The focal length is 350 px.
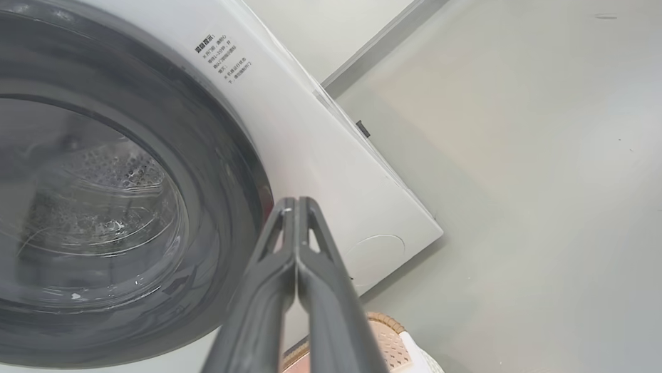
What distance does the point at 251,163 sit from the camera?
389mm

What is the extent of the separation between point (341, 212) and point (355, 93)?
687 mm

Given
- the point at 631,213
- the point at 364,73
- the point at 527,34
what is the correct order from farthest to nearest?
the point at 364,73 > the point at 527,34 > the point at 631,213

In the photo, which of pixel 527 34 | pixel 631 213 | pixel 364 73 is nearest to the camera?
pixel 631 213

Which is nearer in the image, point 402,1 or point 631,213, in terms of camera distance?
point 631,213

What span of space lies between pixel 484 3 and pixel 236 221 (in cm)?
87.4

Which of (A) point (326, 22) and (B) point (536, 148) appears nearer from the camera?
(B) point (536, 148)

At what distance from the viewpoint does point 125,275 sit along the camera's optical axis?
0.466 metres

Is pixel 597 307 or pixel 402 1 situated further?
pixel 402 1

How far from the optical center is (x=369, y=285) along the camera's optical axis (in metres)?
0.599

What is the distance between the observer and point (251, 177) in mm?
397

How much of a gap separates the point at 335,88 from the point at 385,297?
0.698 m

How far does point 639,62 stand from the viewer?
21.90 inches

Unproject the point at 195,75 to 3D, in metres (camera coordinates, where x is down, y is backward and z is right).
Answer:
(-0.106, -0.330, -0.130)

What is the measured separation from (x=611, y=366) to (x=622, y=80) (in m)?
0.432

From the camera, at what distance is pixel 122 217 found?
0.447m

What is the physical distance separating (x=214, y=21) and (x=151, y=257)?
315 mm

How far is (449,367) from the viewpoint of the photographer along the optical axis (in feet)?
1.559

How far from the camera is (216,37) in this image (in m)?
0.335

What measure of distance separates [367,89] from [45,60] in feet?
2.869

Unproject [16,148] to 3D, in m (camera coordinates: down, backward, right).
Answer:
(-0.042, -0.356, -0.345)

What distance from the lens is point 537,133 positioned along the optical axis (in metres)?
0.603

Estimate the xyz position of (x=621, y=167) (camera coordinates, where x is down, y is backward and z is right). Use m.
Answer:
(-0.025, -0.486, 0.392)
